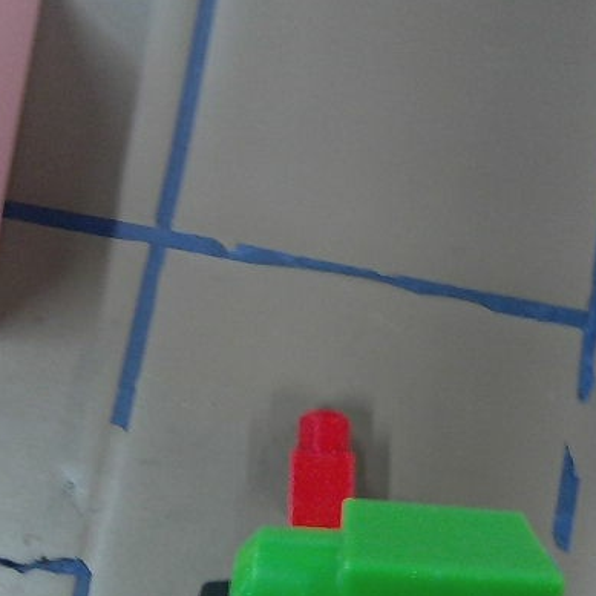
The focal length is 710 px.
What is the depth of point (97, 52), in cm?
39.6
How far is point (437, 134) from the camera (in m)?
0.39
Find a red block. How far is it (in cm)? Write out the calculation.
Pixel: (324, 460)
Edge pixels: (291, 468), (354, 468)
Apparent span = 354 - 291 = 63 px
Physical span ≈ 3.0 cm
Depth = focal length × physical span / apparent span = 710 × 3.0 / 63 = 33.8 cm
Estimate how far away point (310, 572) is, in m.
0.13
